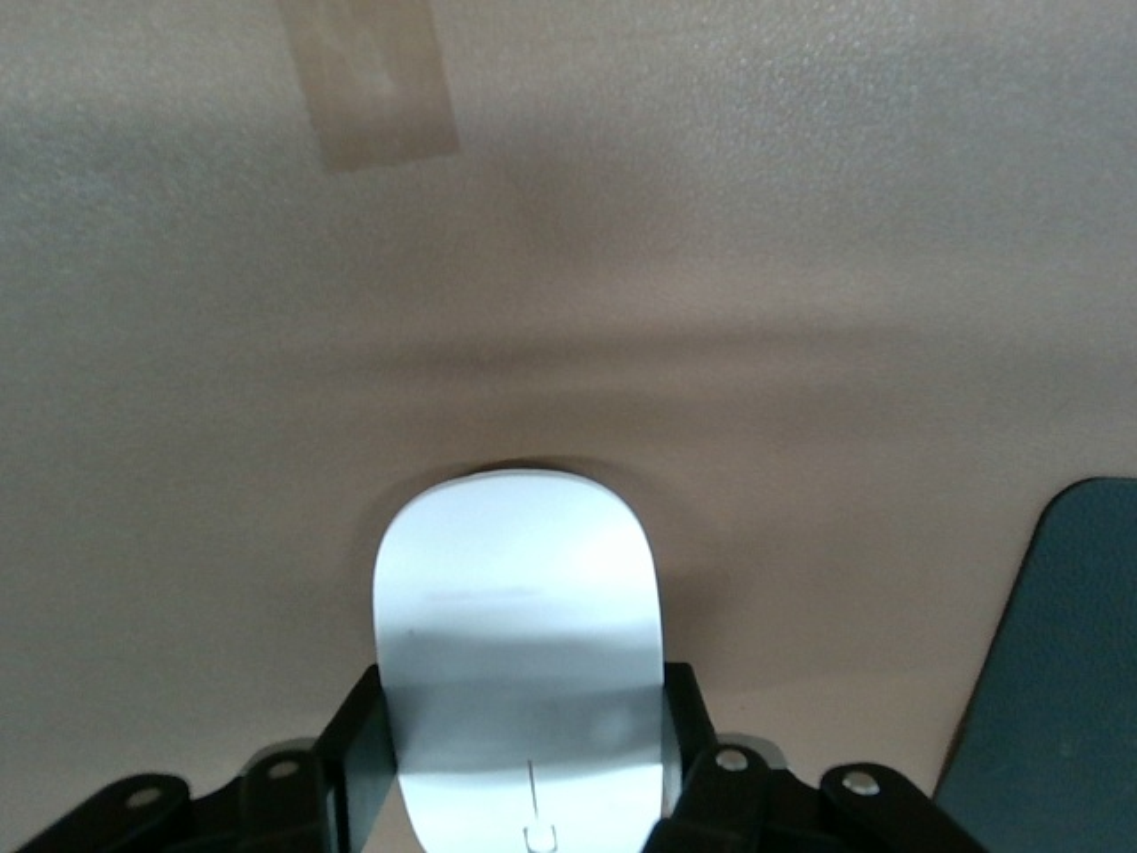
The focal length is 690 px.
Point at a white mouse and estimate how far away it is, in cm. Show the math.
Position in the image: (519, 631)
Opposite edges: (379, 661), (661, 661)
Apparent size = 661 - 379 = 282 px
Actual size ~ 5.9 cm
Depth = focal length * actual size / apparent size = 690 * 5.9 / 282 = 14.4 cm
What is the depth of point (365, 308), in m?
0.129
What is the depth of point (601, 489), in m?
0.137
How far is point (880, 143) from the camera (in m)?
0.123
